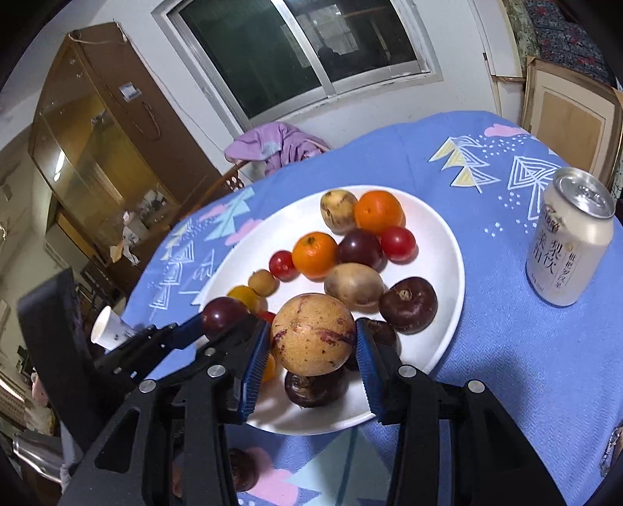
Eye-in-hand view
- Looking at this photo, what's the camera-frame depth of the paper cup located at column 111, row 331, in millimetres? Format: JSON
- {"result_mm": 270}
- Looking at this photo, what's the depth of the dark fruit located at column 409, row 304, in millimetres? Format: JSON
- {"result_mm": 150}
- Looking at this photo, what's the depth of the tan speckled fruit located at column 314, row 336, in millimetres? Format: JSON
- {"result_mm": 105}
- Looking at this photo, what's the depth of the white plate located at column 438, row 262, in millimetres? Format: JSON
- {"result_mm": 174}
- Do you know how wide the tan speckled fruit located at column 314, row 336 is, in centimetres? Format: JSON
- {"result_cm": 4.1}
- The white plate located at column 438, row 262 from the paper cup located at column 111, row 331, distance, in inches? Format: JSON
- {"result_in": 17.5}
